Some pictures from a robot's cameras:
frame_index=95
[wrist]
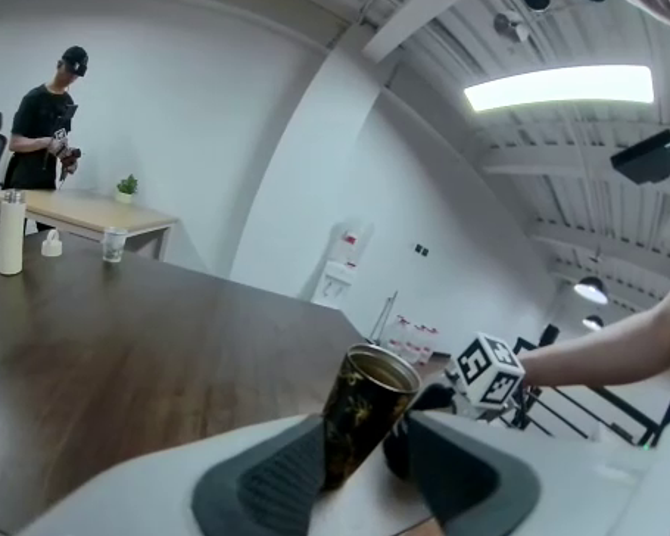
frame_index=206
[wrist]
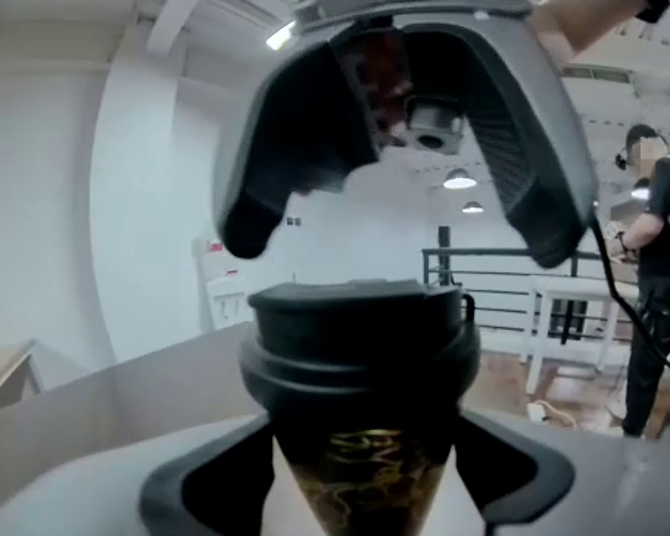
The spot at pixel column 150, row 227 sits 122 cm from the camera.
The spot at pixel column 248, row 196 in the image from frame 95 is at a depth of 173 cm.
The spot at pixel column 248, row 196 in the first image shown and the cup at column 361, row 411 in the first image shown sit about 185 cm from each other.
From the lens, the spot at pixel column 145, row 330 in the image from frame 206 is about 116 cm away.
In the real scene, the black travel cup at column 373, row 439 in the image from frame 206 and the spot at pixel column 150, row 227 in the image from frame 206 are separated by 169 cm, point to point.
